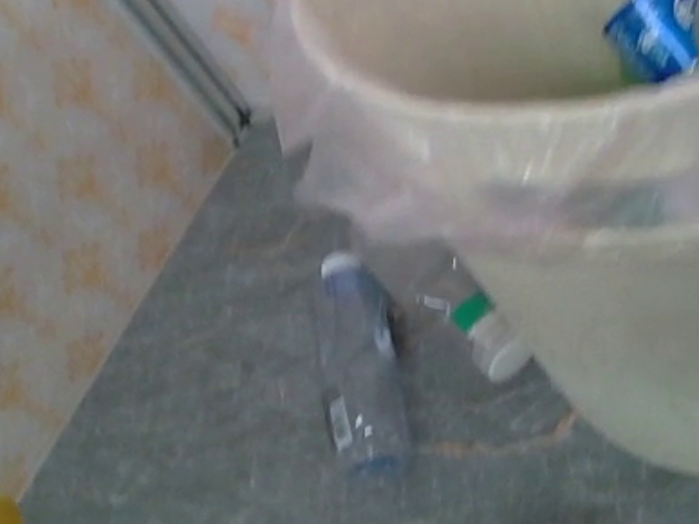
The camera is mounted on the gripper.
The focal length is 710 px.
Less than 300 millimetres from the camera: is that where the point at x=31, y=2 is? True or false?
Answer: false
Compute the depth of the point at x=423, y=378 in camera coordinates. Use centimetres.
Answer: Looks like 50.3 centimetres.
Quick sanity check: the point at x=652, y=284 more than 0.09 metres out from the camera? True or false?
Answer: true
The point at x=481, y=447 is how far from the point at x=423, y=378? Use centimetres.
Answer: Looks like 7.1 centimetres.
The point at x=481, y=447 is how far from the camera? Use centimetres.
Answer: About 45.0 centimetres.
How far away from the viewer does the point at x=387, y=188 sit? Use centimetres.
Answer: That's 23.1 centimetres.
